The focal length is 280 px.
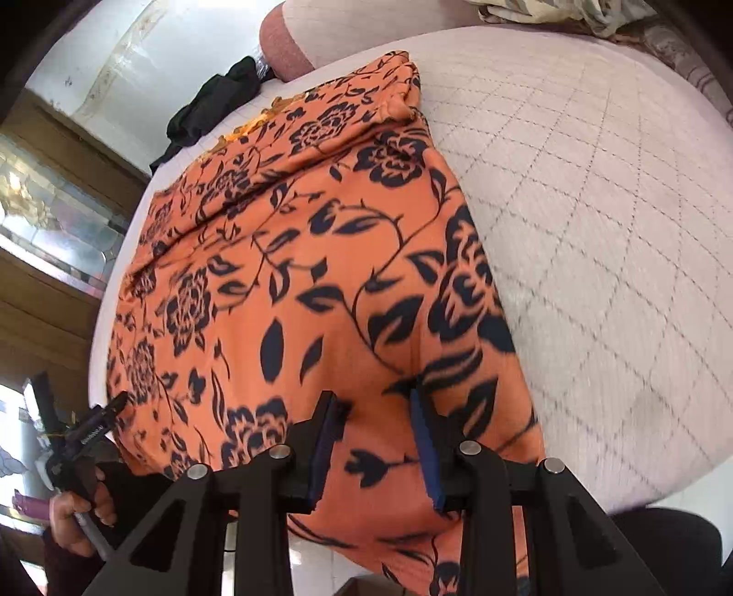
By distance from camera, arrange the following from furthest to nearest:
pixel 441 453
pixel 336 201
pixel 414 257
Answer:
pixel 336 201 > pixel 414 257 > pixel 441 453

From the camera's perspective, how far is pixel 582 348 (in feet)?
0.312

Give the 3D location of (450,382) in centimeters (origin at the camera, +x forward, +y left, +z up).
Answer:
(10.6, -3.1, -2.4)

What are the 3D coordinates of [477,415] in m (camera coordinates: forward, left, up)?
(0.098, -0.041, -0.036)

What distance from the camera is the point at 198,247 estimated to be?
235 mm

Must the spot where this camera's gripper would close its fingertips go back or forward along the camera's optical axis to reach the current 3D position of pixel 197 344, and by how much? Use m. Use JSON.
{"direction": "forward", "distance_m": 0.049}

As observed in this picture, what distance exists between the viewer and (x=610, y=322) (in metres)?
0.091

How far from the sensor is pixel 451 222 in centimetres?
12.3

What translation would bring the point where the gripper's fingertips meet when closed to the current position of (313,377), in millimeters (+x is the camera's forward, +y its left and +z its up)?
(6, 30, 8)

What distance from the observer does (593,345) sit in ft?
0.306

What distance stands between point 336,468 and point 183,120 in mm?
784

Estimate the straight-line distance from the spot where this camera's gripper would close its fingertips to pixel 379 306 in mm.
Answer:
43

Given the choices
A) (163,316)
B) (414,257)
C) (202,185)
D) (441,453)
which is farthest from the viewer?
(202,185)

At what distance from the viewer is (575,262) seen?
0.348 ft

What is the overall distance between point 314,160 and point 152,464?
31.9 cm

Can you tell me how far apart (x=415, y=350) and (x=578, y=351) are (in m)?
0.073

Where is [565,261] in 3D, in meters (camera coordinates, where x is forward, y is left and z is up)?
(0.109, -0.092, 0.028)

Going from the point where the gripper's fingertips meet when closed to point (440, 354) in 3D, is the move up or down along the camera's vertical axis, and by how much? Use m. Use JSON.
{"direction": "up", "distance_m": 0.023}

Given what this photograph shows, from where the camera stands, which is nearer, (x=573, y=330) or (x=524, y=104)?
(x=573, y=330)

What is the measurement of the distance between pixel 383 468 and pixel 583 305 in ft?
0.383

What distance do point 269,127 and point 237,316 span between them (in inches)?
9.94

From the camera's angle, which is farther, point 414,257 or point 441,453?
point 414,257

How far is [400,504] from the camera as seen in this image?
4.28 inches

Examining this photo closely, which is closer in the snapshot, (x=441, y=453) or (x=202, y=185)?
(x=441, y=453)

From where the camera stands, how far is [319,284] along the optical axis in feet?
0.493

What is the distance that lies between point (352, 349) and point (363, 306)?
22mm

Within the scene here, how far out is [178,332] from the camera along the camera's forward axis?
194mm
